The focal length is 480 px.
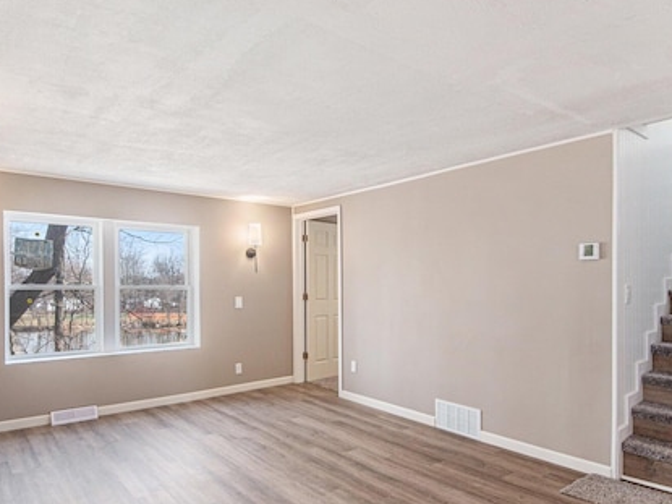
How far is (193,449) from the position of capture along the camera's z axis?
3.84 meters

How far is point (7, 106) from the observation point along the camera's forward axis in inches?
112

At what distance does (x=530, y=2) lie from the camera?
1.86m

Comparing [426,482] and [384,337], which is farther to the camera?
[384,337]

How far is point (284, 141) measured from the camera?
11.8 ft

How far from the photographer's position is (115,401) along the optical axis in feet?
16.1

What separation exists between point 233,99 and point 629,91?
2.20m

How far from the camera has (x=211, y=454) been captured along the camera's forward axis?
3.73 metres

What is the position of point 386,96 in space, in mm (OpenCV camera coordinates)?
(280, -866, 2766)

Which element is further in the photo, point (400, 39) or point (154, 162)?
point (154, 162)

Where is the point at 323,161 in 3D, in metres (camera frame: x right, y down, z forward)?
(-0.11, -0.76, 4.15)

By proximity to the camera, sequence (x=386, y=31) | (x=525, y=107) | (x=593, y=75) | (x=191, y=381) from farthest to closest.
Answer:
(x=191, y=381) > (x=525, y=107) > (x=593, y=75) > (x=386, y=31)

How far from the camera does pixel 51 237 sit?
15.6 ft

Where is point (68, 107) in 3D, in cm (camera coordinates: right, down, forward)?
(-158, -85, 287)

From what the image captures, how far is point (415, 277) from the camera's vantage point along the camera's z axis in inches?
188

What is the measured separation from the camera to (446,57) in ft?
7.56

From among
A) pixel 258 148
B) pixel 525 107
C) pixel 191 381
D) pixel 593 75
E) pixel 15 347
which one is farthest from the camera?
pixel 191 381

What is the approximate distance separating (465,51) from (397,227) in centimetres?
283

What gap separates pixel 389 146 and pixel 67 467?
3.43 meters

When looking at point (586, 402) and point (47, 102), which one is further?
point (586, 402)

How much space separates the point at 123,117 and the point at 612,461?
397 centimetres

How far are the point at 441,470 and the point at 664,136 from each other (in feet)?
10.3

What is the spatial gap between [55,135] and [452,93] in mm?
2690
